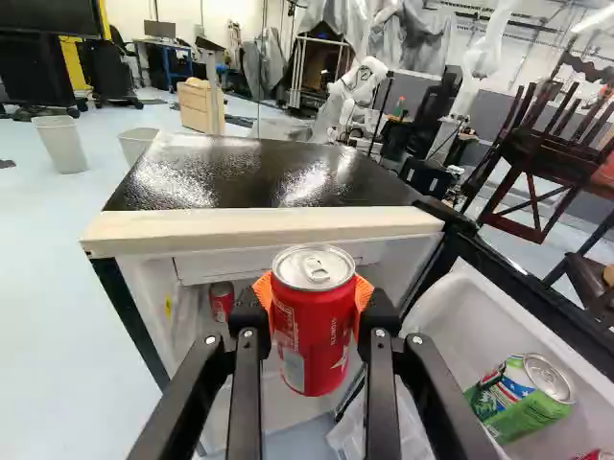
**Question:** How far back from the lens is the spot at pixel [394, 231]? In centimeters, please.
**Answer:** Approximately 32.0 centimeters.

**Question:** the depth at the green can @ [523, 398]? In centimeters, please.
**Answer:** Looks like 22.0 centimeters.

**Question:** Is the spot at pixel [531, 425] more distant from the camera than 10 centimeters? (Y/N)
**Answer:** Y

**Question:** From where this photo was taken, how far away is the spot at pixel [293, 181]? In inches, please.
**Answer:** That's 15.1 inches.

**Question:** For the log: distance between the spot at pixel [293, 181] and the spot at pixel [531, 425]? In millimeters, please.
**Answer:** Somewhere around 418 millimeters.

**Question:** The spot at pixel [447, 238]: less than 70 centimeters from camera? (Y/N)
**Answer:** Y

